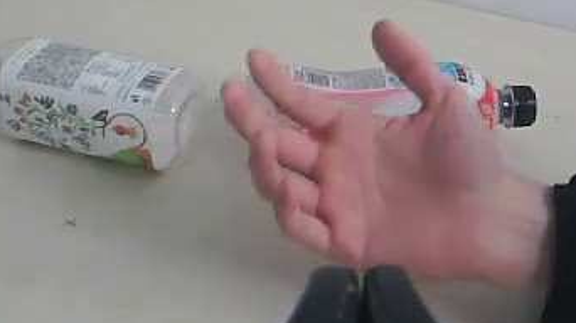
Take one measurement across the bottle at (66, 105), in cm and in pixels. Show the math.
True size ≈ 6.8 cm
Edges: (57, 146), (80, 48)
Size in pixels = √((80 - 57)² + (146 - 48)²) = 101 px
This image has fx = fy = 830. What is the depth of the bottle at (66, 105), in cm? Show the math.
Depth = focal length · true size / size in pixels = 830 · 6.8 / 101 = 55.9 cm
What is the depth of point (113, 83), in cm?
54.1
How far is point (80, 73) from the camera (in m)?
0.549
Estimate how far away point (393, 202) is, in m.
0.417
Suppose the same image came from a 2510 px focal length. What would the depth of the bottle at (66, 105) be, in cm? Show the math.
Depth = focal length · true size / size in pixels = 2510 · 6.8 / 101 = 169.0 cm
